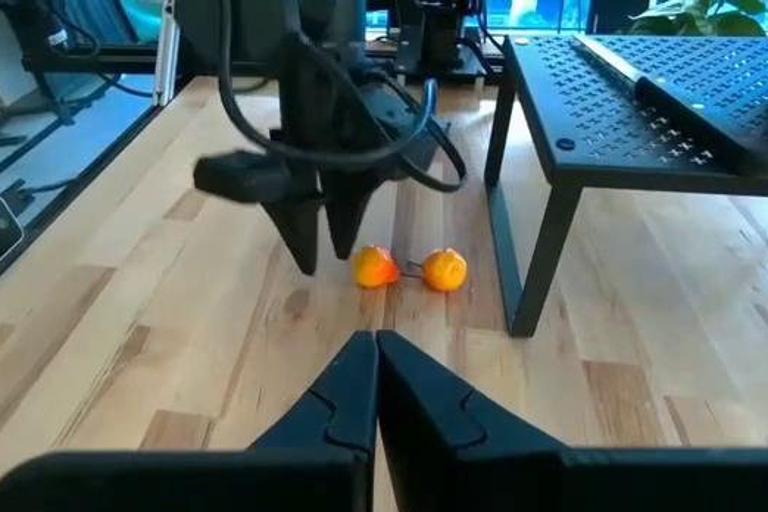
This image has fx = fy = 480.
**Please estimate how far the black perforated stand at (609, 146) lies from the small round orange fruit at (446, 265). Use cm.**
13.3 cm.

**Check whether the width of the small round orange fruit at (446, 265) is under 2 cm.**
No.

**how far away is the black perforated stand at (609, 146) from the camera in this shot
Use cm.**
25.1 cm.

